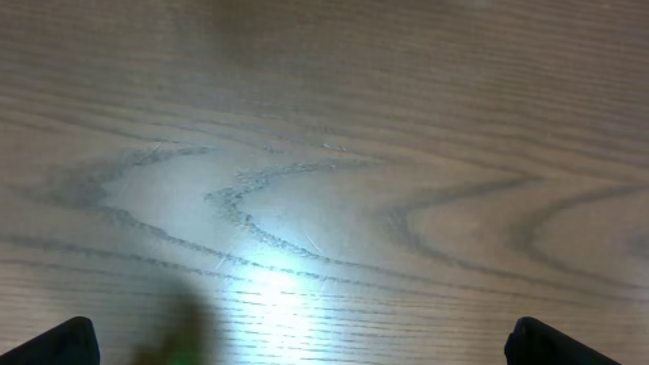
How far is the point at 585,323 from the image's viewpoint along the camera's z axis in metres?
0.338

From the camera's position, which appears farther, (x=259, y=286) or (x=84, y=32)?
(x=259, y=286)

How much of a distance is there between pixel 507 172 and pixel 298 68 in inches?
6.14

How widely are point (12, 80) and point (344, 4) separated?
0.194 metres

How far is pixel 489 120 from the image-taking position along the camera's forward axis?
0.283 metres

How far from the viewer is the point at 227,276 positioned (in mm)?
281

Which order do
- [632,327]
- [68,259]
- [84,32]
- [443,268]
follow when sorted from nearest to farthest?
1. [84,32]
2. [68,259]
3. [443,268]
4. [632,327]

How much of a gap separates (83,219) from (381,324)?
0.214m

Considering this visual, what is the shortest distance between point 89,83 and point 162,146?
2.09 inches

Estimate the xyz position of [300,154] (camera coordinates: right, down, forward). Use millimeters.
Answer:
(-16, -17, 268)

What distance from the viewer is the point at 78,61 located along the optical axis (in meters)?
0.234

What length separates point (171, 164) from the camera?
25.7 centimetres

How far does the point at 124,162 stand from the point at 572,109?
0.946ft

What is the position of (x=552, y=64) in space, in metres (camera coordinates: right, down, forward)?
(0.144, -0.074, 0.280)

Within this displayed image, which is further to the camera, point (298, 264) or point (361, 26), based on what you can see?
point (298, 264)

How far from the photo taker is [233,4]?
0.788 feet

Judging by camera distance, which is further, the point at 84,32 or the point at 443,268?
the point at 443,268

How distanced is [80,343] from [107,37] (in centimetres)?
19.9

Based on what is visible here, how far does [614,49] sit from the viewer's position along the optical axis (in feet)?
0.932

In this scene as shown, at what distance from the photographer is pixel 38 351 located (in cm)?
7.5

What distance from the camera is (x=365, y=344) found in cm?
31.1

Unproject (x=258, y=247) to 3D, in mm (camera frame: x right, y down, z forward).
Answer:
(-44, 43, 279)

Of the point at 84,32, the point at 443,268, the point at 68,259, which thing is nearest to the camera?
the point at 84,32
